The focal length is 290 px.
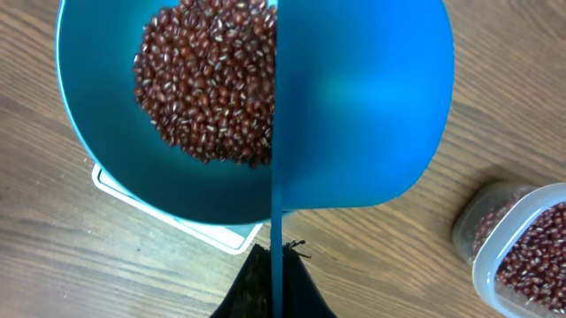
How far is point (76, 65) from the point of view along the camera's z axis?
0.505 ft

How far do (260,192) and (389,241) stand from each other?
170mm

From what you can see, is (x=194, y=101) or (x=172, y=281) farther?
(x=172, y=281)

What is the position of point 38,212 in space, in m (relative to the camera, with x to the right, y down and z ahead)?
(-0.233, 0.053, 0.273)

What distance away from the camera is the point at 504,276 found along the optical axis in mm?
266

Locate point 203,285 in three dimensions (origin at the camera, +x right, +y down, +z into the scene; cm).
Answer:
(-8.0, 13.3, 29.6)

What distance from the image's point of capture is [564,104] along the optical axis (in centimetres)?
25.8

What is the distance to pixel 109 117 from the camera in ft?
0.566

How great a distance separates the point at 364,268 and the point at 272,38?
241mm

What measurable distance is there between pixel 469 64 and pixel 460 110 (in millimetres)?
40

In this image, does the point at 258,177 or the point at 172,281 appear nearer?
the point at 258,177

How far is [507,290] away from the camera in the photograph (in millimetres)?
266

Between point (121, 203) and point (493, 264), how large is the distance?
0.318 m

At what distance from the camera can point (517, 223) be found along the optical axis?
207 mm

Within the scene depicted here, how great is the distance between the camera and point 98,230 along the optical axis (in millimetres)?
279

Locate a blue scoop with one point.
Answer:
(363, 105)

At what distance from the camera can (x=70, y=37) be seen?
14.6cm

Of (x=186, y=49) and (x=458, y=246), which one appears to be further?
(x=458, y=246)
